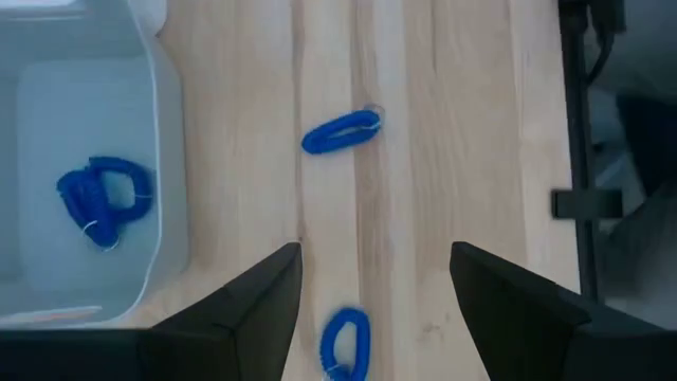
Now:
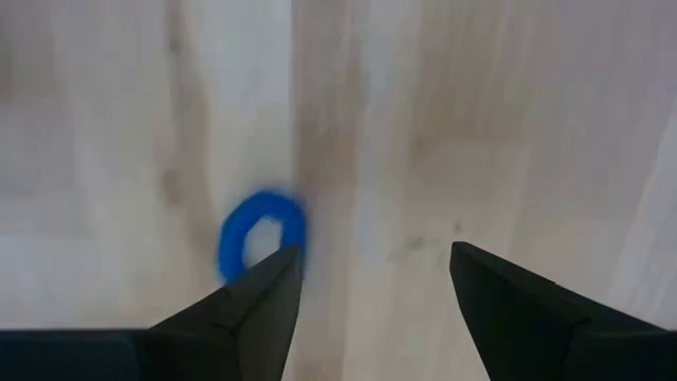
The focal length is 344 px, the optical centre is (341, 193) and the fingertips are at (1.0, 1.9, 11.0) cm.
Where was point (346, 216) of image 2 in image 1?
[390, 317]
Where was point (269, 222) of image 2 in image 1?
[349, 326]
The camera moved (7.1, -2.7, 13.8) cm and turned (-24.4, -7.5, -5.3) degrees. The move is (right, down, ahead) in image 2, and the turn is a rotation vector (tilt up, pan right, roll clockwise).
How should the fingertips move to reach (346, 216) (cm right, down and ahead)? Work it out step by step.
Same point in image 1: (390, 317)
Lens distortion: small
Corrected for the turn = (390, 317) rotated by (24.4, 7.5, 5.3) degrees = (429, 172)
Disparity in x = 429 - 346 = 83 px
Pixels from centre = 429 - 341 = 88 px
Depth = (focal length · move right - pixels from centre · move ahead) / disparity = (344 · 7.1 - 88 · 13.8) / 83 = (2442.4 - 1214.4) / 83 = 1228 / 83 = 14.8 cm
Right of the camera = (x - centre x) · depth / focal length = (346 - 341) · 14.8 / 344 = 0.2 cm
Down from the camera = (y - centre y) · depth / focal length = (216 - 193) · 14.8 / 344 = 1.0 cm
Offset = (right, down, depth) - fingertips = (0.2, 1.0, 14.8) - (1.0, 1.9, 11.0) = (-0.8, -0.9, 3.8) cm
Is that point where the fingertips would close? no
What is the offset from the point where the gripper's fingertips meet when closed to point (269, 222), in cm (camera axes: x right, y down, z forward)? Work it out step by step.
Same point in image 1: (349, 326)
Lens distortion: small
Corrected for the turn = (349, 326) rotated by (24.4, 7.5, 5.3) degrees = (388, 176)
Disparity in x = 388 - 269 = 119 px
Pixels from centre = 388 - 341 = 47 px
Depth = (focal length · move right - pixels from centre · move ahead) / disparity = (344 · 7.1 - 47 · 13.8) / 119 = (2442.4 - 648.6) / 119 = 1793.8 / 119 = 15.1 cm
Right of the camera = (x - centre x) · depth / focal length = (269 - 341) · 15.1 / 344 = -3.2 cm
Down from the camera = (y - centre y) · depth / focal length = (222 - 193) · 15.1 / 344 = 1.3 cm
Offset = (right, down, depth) - fingertips = (-3.2, 1.3, 15.1) - (1.0, 1.9, 11.0) = (-4.2, -0.6, 4.1) cm
Is that point where the fingertips would close? no
